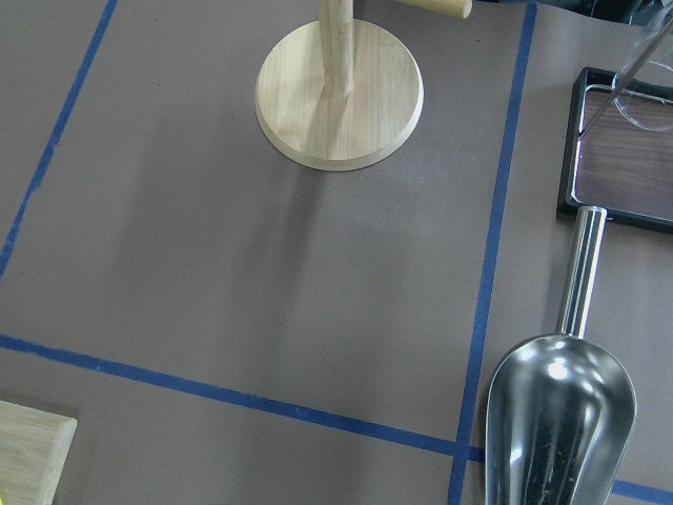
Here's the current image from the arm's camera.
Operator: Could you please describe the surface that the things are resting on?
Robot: They are resting on a flat grey surface marked with blue lines.
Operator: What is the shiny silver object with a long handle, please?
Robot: It is a metal scoop.
Operator: how far the surface at (527, 59) from the metal scoop at pixel (557, 422)
In mm, please. Answer in JSON.
Robot: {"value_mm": 313}
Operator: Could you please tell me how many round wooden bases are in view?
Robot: There is one round wooden base in view.
Operator: Report the depth value at the surface at (42, 41). In mm, please. Answer in JSON.
Robot: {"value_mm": 469}
Operator: Depth of the surface at (189, 245) from the viewer in mm? Answer in JSON.
Robot: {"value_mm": 409}
Operator: please estimate depth for the metal scoop at pixel (557, 422)
In mm, please. Answer in JSON.
Robot: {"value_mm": 338}
